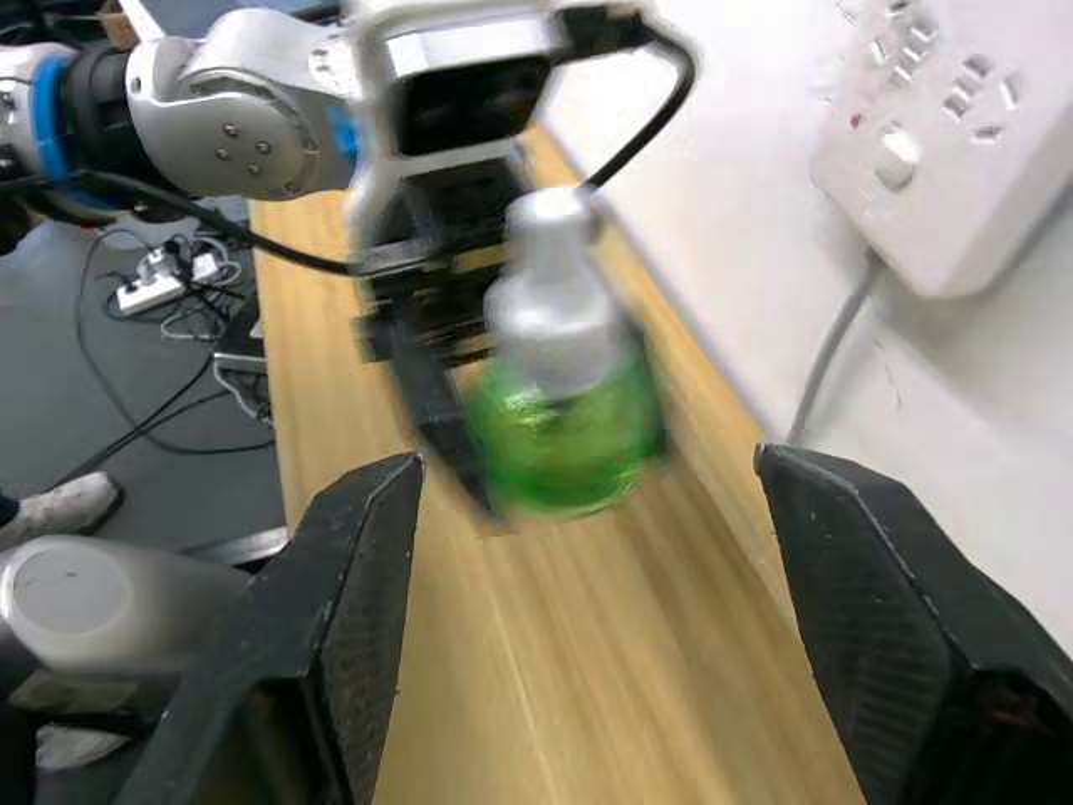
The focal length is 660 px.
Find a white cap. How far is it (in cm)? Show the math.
Position in the image: (557, 317)
Edges: (519, 200), (578, 392)
Size in pixels = √((578 − 519)² + (392 − 200)²) = 201 px
Actual size ≈ 4.6 cm
Distance from the camera = focal length × actual size / size in pixels = 660 × 4.6 / 201 = 15.1 cm
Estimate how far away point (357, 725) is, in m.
0.07
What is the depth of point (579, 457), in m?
0.16
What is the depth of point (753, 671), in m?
0.32
